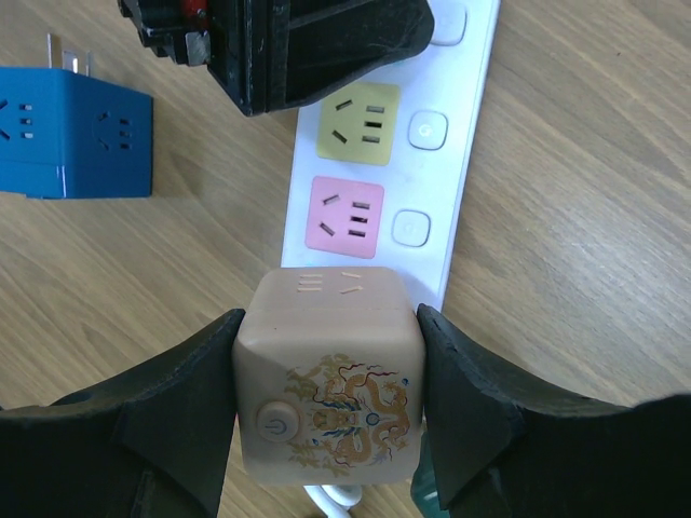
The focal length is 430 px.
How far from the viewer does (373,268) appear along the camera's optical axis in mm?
163

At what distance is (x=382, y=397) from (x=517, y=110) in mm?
145

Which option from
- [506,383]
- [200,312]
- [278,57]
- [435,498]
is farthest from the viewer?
[200,312]

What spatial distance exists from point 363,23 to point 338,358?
10.1 cm

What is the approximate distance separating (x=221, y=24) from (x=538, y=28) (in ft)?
0.47

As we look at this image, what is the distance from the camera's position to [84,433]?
0.06 m

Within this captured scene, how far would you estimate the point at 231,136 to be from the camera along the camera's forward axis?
0.762ft

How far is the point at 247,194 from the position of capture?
0.23 metres

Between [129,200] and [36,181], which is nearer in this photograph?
[36,181]

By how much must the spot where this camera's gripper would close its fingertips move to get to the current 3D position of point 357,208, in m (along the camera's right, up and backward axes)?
(0.010, 0.042, -0.039)

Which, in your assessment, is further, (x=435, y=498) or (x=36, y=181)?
(x=36, y=181)

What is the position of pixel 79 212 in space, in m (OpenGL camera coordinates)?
(-0.171, 0.032, -0.270)

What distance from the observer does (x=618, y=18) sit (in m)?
0.17

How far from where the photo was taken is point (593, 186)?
187 mm

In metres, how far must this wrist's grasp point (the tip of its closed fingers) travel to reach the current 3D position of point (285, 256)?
0.06

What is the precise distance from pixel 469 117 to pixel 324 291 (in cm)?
9.2

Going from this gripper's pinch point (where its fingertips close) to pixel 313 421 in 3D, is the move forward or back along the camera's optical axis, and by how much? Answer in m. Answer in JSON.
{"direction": "back", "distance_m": 0.029}

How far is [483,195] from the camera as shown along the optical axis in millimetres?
201

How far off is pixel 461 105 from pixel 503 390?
0.13 m

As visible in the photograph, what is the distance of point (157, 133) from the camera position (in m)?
0.24

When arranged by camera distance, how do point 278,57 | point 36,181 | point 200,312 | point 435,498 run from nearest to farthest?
point 278,57
point 435,498
point 36,181
point 200,312

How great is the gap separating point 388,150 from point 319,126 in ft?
0.11

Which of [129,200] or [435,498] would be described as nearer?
[435,498]

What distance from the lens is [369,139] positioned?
18.2 cm

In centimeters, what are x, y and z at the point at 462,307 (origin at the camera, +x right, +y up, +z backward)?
(5.7, -2.3, -21.2)

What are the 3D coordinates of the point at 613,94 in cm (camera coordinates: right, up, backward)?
(11.3, 7.1, -18.0)

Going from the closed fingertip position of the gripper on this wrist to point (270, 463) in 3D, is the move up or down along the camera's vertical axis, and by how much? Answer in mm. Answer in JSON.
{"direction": "down", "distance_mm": 40}
